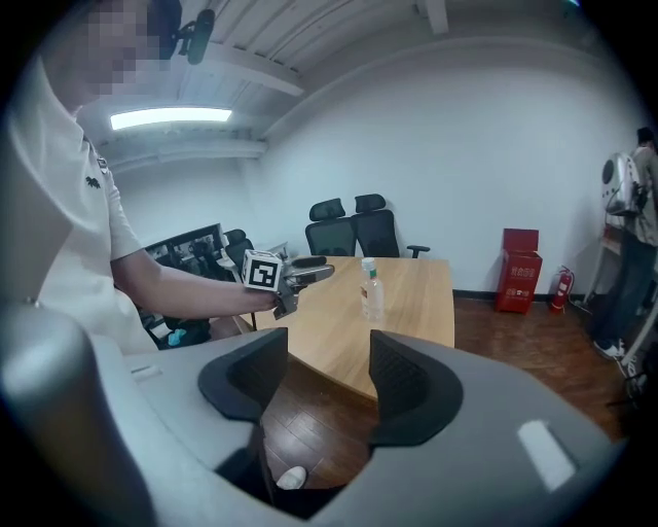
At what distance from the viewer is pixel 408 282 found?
57.8cm

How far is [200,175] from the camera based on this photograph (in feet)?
5.218

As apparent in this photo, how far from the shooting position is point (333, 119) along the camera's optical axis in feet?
3.858

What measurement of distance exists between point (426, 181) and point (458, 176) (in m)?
0.251

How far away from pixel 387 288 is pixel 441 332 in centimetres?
26.7

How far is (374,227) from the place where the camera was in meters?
1.187

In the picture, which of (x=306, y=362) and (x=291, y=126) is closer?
(x=306, y=362)

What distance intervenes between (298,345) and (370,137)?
1523 millimetres

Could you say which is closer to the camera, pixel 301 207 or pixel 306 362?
pixel 306 362

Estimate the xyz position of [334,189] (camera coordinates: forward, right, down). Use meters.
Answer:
(1.455, 0.045, -0.701)

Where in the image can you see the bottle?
(371, 290)

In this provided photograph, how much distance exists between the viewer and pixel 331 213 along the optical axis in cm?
104.4

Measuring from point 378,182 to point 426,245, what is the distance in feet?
2.211

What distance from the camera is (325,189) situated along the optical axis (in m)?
1.508

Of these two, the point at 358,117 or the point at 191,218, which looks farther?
the point at 191,218

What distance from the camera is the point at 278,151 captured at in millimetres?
1652

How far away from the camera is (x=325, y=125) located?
123.5cm

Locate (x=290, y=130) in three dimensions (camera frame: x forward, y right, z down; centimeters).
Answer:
(145.0, -45.6, -150.4)
